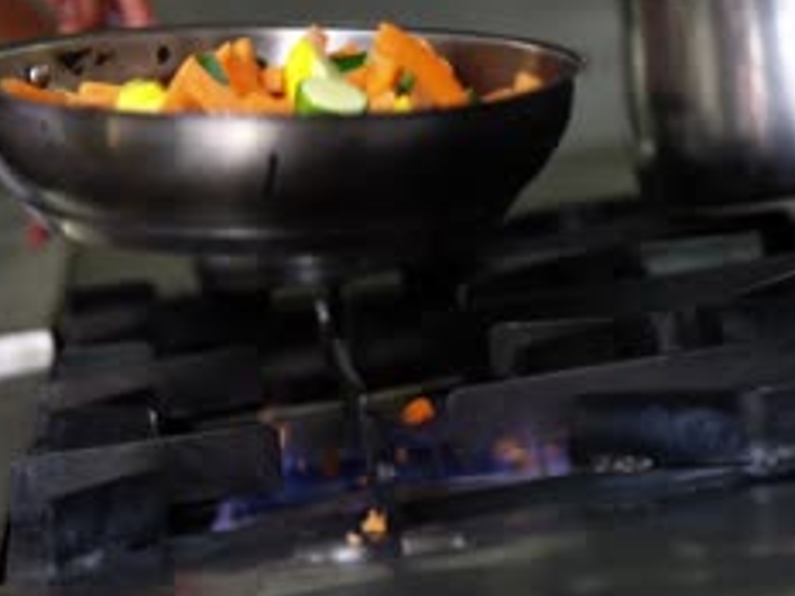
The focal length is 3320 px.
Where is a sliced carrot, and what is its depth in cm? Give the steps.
Location: (419, 66)
Edges: (378, 25), (464, 104)
Size in pixels = sqrt((464 - 378)**2 + (104 - 25)**2) = 117 px
Physical size ~ 4.9 cm
Depth = focal length * physical size / size in pixels = 3320 * 4.9 / 117 = 139.0 cm
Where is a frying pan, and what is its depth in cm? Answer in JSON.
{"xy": [238, 155], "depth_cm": 128.6}
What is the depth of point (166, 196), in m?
1.309
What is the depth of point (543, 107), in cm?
132.0
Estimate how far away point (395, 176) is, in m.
1.293
